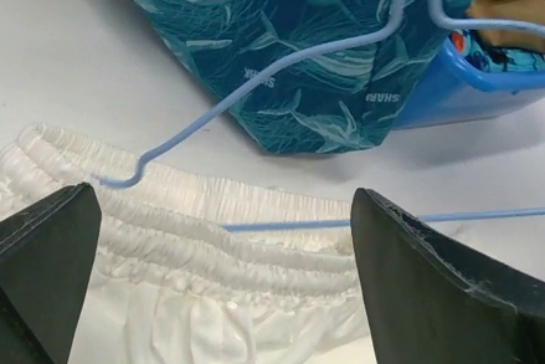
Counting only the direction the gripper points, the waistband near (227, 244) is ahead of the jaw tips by 70 mm.
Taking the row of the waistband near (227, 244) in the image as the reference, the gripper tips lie above it.
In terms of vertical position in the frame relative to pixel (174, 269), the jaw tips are further up.
